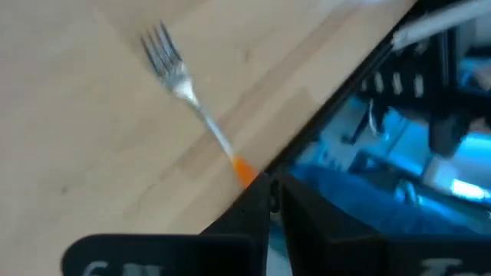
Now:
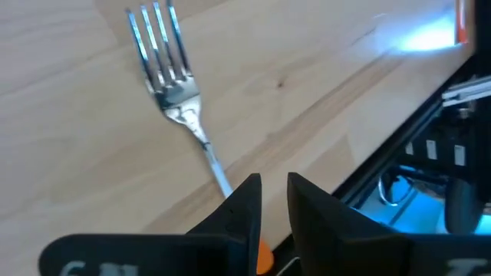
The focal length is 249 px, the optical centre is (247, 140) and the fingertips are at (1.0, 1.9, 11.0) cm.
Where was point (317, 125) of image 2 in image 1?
[280, 81]
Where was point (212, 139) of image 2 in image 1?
[203, 101]
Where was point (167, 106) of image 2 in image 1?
[171, 88]
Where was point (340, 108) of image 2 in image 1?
[297, 65]
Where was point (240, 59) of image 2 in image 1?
[214, 43]
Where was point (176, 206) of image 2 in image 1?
[186, 151]
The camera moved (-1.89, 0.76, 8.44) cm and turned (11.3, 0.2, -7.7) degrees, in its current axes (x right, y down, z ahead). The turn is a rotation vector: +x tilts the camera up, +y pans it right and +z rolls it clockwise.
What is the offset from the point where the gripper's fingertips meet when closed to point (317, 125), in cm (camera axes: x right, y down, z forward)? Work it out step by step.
Match in image 1: (280, 81)
Lens distortion: small
With the camera's turn undone = (280, 81) rotated by (-11.3, -0.2, 7.7) degrees = (282, 136)
Disparity in x = 282 - 317 = -35 px
Pixels from centre = 282 - 247 = 35 px
Depth = (focal length * move right - pixels from centre * move ahead) / disparity = (249 * (-1.89) - 35 * 8.44) / (-35) = (-470.61 - 295.4) / (-35) = -766.01 / (-35) = 21.9 cm
Right of the camera = (x - centre x) * depth / focal length = (317 - 247) * 21.9 / 249 = 6.2 cm
Down from the camera = (y - centre y) * depth / focal length = (125 - 140) * 21.9 / 249 = -1.3 cm
Offset = (right, down, depth) - fingertips = (6.2, -1.3, 21.9) - (1.0, 1.9, 11.0) = (5.2, -3.2, 10.9) cm
Between the fingers? no
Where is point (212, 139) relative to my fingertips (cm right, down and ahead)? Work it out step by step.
Match in image 1: (203, 101)
Lens distortion: small
With the camera's turn undone = (203, 101) rotated by (-11.3, -0.2, 7.7) degrees = (205, 145)
Disparity in x = 205 - 212 = -7 px, too small to triangulate
Depth ≈ 16.7 cm
Right of the camera = (x - centre x) * depth / focal length = (212 - 247) * 16.7 / 249 = -2.3 cm
Down from the camera = (y - centre y) * depth / focal length = (139 - 140) * 16.7 / 249 = -0.1 cm
Offset = (right, down, depth) - fingertips = (-2.3, -0.1, 16.7) - (1.0, 1.9, 11.0) = (-3.3, -2.0, 5.7) cm
Between the fingers? no
